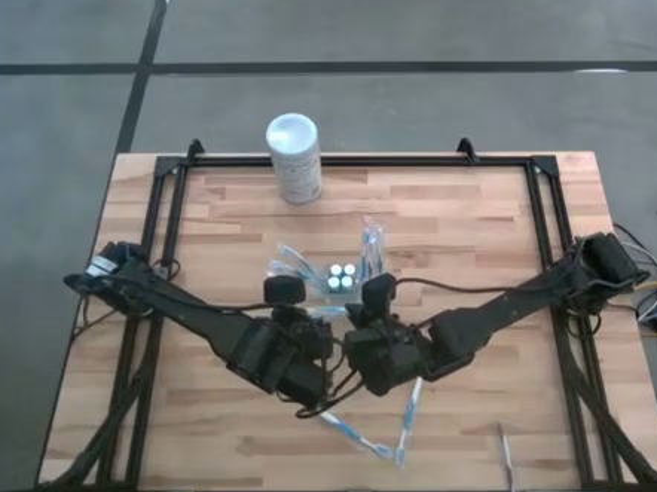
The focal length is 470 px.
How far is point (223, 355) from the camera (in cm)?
57.5
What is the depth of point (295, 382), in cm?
61.9
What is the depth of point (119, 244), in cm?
68.6
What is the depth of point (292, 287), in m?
0.735
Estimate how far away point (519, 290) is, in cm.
65.6
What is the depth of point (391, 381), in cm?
64.8
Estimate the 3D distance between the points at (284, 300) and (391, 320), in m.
0.178
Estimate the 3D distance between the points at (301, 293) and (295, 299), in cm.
1.3
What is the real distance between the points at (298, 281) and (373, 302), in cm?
12.5
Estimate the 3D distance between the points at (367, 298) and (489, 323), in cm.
19.2
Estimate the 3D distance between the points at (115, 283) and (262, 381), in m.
0.227
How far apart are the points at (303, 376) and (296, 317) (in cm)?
15.4
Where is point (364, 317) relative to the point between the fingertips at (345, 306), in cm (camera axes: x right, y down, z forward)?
3.2, 0.5, -7.2
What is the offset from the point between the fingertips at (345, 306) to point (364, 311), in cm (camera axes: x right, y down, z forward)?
3.2, -0.5, -7.6
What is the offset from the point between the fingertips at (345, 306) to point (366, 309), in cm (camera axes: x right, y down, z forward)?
3.4, -0.8, -7.7
